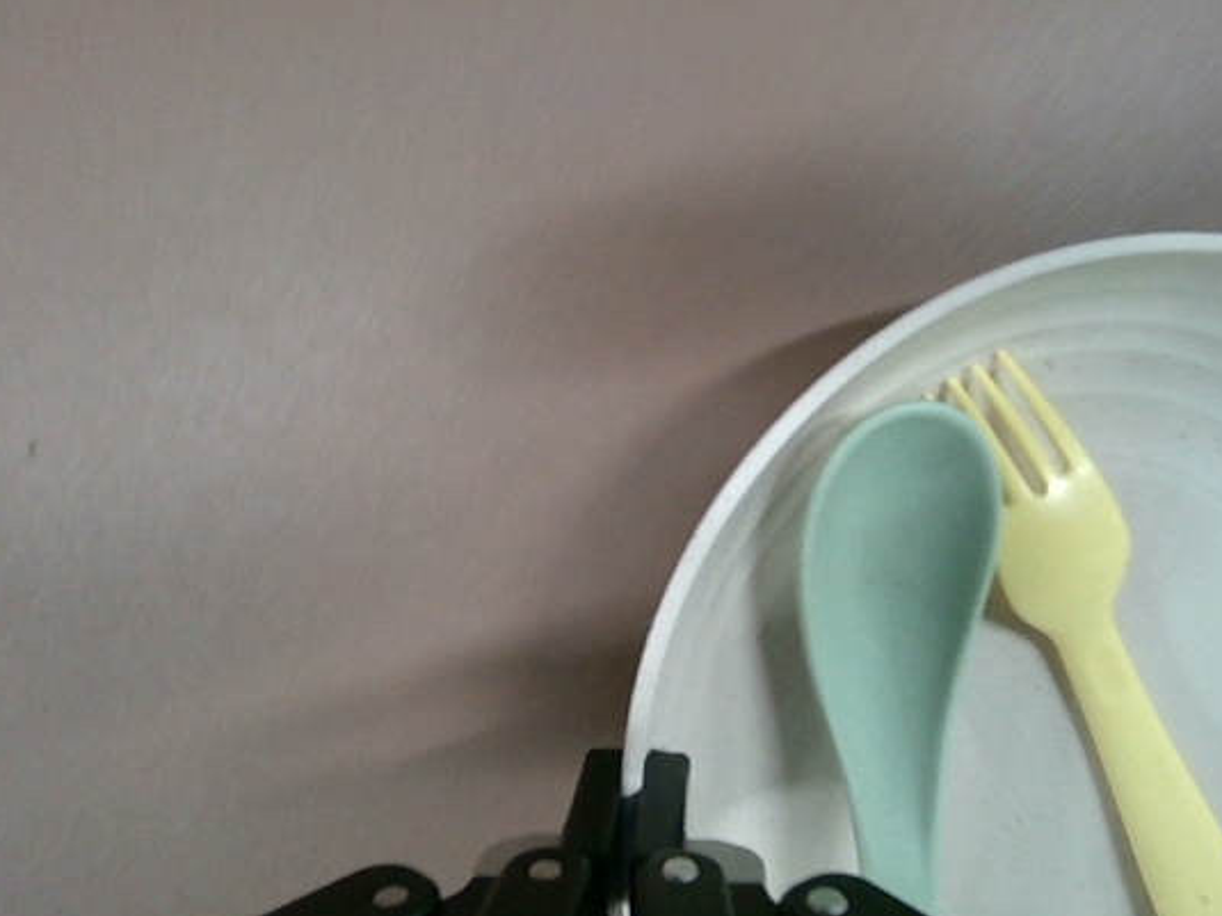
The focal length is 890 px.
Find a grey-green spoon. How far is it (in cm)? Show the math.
Location: (898, 556)
Edges: (852, 812), (924, 402)
Size in the image = sqrt((924 - 852)**2 + (812 - 402)**2) = 416 px
Real size ~ 8.1 cm
Depth = focal length * real size / size in the image = 890 * 8.1 / 416 = 17.3 cm
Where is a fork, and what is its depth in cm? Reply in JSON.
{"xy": [1065, 533], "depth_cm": 17.7}
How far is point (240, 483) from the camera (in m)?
0.171
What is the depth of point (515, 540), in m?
0.178
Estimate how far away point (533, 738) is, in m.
0.187
